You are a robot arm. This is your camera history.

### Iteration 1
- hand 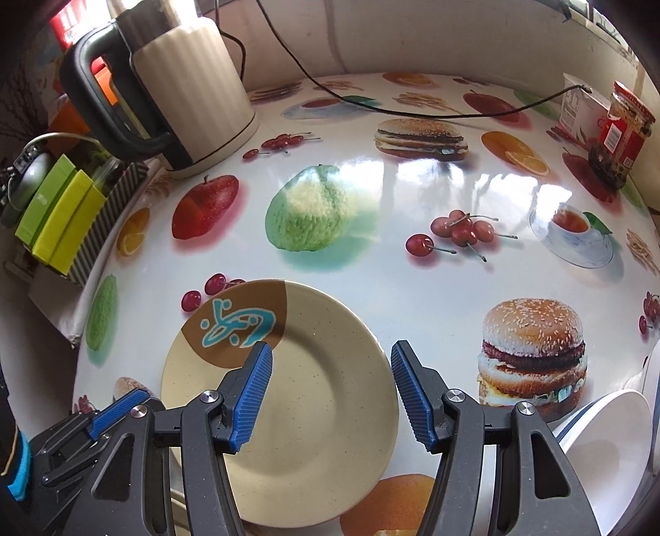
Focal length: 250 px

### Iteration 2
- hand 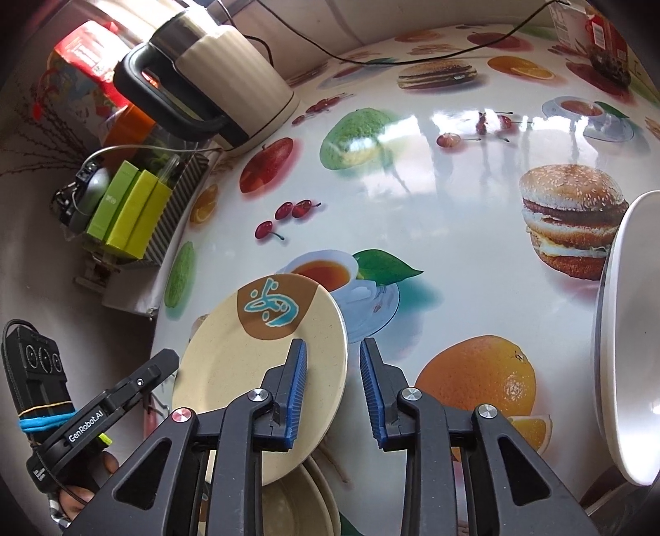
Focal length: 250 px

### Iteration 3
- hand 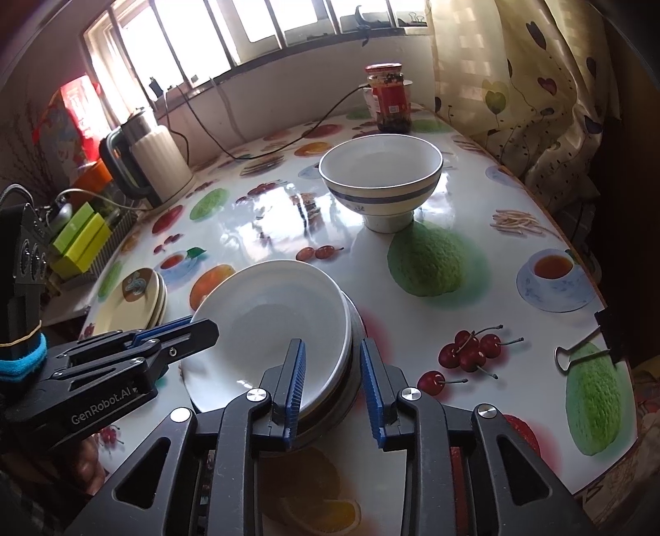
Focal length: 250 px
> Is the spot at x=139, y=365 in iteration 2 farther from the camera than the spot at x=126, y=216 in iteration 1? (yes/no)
yes
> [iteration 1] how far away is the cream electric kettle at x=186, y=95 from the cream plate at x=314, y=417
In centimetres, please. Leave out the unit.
29.6
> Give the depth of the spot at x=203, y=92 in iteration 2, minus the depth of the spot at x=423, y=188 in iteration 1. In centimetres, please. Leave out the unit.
3.8
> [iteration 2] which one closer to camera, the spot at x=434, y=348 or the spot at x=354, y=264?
spot at x=434, y=348
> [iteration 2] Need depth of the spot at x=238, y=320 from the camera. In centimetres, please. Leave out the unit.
17.8
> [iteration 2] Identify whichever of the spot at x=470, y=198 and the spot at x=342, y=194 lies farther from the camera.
spot at x=342, y=194
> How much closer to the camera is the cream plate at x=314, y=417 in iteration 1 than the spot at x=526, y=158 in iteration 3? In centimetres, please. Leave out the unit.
23.7
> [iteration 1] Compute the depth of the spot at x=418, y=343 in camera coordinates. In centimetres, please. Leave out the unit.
13.5
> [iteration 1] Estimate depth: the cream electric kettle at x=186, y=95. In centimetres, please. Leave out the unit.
17.3
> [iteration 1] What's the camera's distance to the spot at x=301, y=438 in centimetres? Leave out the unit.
11.6
